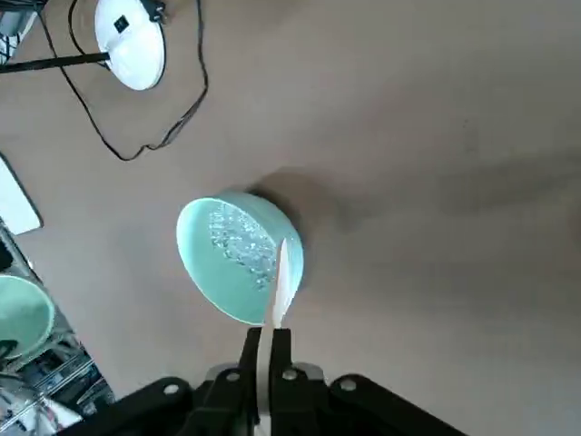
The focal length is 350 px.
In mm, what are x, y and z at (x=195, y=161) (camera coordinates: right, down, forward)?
(-156, -95, 570)

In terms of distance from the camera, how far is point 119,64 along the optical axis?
51.9cm

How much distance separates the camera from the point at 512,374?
17.02 inches

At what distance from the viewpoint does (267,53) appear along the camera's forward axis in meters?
0.422

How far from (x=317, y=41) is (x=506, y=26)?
18.0 cm

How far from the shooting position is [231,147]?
20.32 inches

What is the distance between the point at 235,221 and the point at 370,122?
0.242 meters

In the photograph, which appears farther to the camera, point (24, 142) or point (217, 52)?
point (24, 142)

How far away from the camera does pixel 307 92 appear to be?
1.366ft

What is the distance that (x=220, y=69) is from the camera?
0.468 metres

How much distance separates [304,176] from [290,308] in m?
0.247

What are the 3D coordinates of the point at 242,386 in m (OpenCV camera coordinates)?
(-0.015, 0.050, 0.104)

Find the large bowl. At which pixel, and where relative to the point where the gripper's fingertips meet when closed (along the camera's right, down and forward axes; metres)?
(225, 262), offset (-0.097, 0.015, 0.406)

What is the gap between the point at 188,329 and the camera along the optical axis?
2.749 ft

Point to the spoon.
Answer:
[280, 276]

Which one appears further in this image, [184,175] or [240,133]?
[184,175]

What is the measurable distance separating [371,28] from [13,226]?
1304 millimetres

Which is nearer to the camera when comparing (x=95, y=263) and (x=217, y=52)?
(x=217, y=52)

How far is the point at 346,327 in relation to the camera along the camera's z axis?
0.553m
